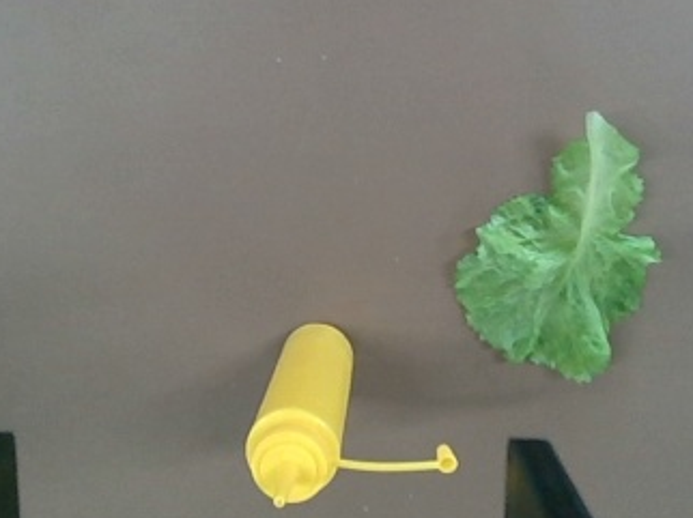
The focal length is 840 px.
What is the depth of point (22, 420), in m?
0.577
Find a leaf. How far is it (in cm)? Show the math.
Location: (556, 274)
Opposite edges: (494, 346), (641, 195)
Size in pixels = √((641 - 494)² + (346 - 195)²) = 211 px
Real size ≈ 13.3 cm
Depth = focal length × real size / size in pixels = 840 × 13.3 / 211 = 52.9 cm
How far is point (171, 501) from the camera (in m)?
0.577
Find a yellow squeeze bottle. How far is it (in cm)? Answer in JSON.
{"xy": [298, 430], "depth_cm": 41.0}
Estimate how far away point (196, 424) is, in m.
0.568
